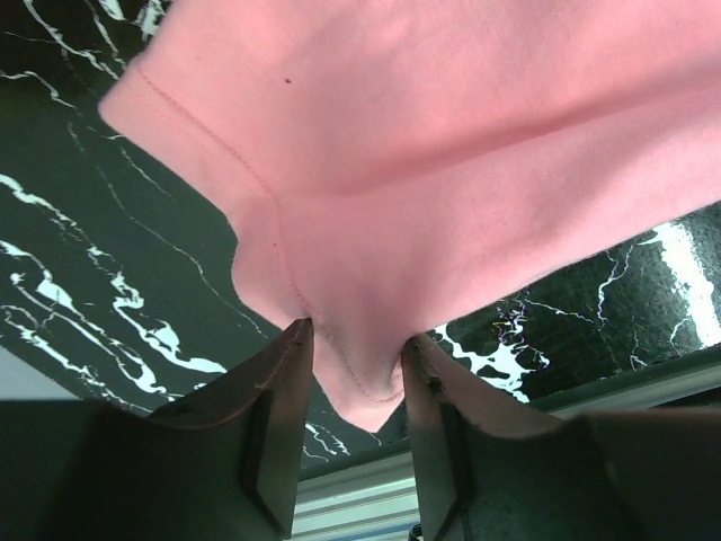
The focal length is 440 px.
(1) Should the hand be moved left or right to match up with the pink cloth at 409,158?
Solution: right
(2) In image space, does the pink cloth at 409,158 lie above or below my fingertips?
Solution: above
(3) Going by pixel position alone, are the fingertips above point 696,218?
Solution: no
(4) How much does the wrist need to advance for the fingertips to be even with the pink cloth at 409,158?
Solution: 0.041 meters
